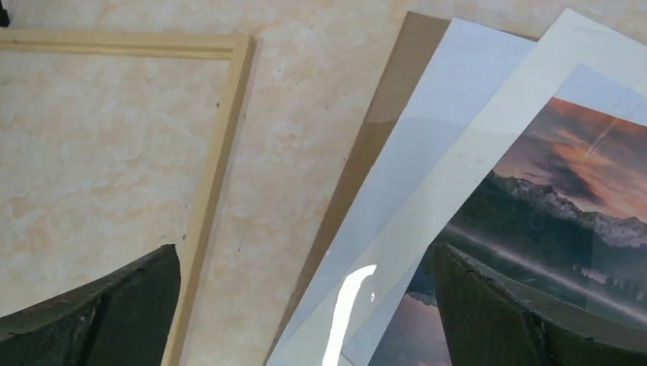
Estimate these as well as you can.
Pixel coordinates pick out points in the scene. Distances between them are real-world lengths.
Judging from the image, how far is point x=84, y=173 from point x=607, y=289? Tell me briefly.
Estimated: 49.1 cm.

Judging from the image, how far is point x=60, y=361 from point x=304, y=295? Tell me briefly.
Estimated: 28.1 cm.

Judging from the image, how far is point x=581, y=40 from point x=9, y=36? Tell me briefly.
Estimated: 63.6 cm.

Point x=60, y=361 and point x=84, y=173: which is further from the camera? Tell me briefly.
Point x=84, y=173.

For point x=129, y=322 and point x=304, y=295, which is farther from the camera? Tell me briefly.
Point x=304, y=295, it's more distant.

what depth is point x=607, y=289 at
Tell me briefly.
About 29.5 cm from the camera.

Looking at this photo, what's the depth of point x=581, y=40? Tell me briefly.
Looks like 34.8 cm.

What's the depth of point x=9, y=36 in this frame? Tell me briefly.
Depth: 52.1 cm.

